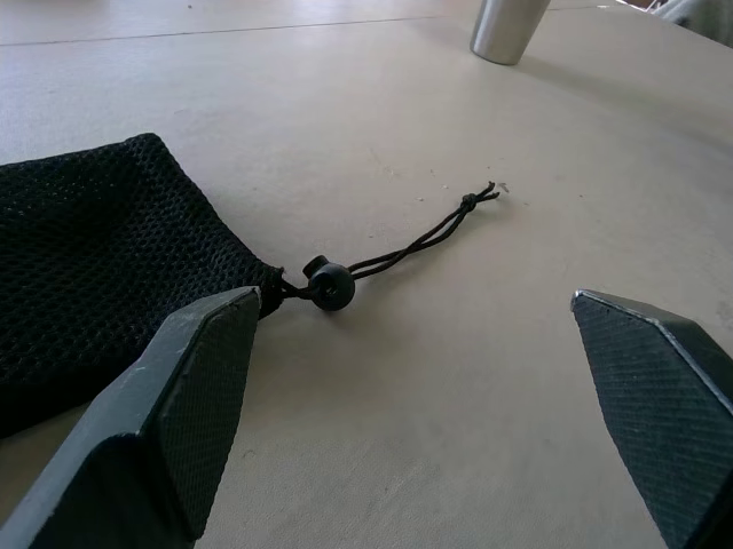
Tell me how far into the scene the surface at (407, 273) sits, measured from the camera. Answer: 16.2 cm.
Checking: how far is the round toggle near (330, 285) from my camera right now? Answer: 14.0 cm.
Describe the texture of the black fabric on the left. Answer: It is a mesh with many small holes.
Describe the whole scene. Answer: A black mesh bag lies on a pale, flat surface, with its knotted drawstring cord stretched out through a round black toggle. Two dark gripper fingers reach in from the lower left and right. A silvery cylindrical object stands in the background near the top.
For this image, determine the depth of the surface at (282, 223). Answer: 16.3 cm.
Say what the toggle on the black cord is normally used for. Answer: Holding a drawstring tight
